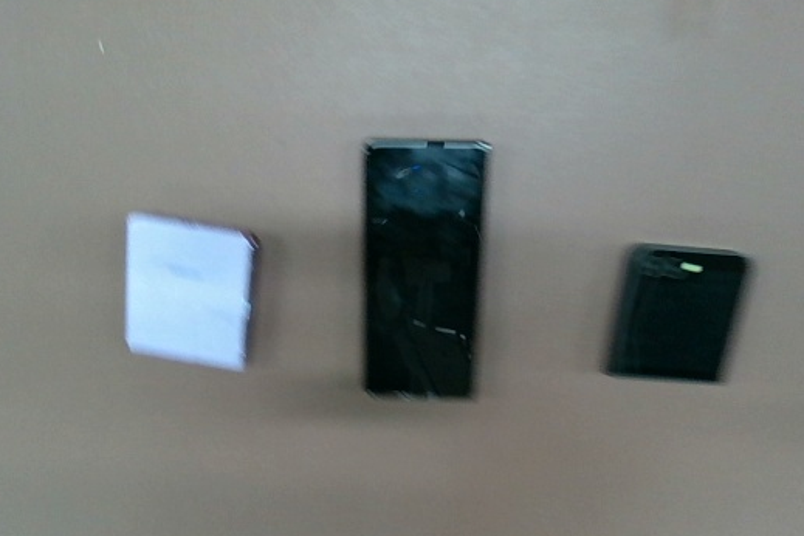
From the camera's view, does the long slim black phone at pixel [425, 185] sit to the right or to the left of the small square black phone at pixel [680, 295]? -> left
Given a maximum jaw aperture of 0.1 m, is the long slim black phone at pixel [425, 185] narrow enough to be grasped between the jaws? True or false? -> true
Does the width of the small square black phone at pixel [680, 295] fall short of 0.1 m? True or false? -> true
Judging by the image, which way, down or up, should the small square black phone at pixel [680, 295] go to reach the long slim black phone at pixel [425, 185]? -> up
